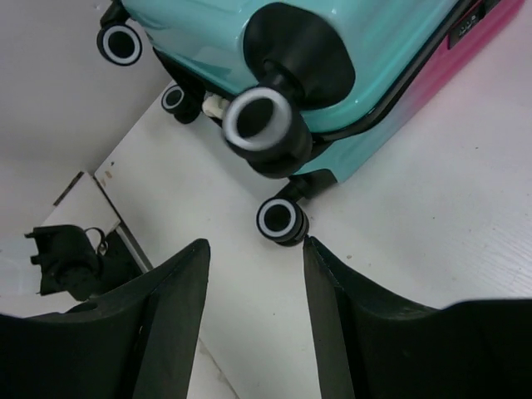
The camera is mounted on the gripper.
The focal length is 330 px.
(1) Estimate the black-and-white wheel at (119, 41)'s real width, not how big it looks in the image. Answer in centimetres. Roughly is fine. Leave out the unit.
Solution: 3
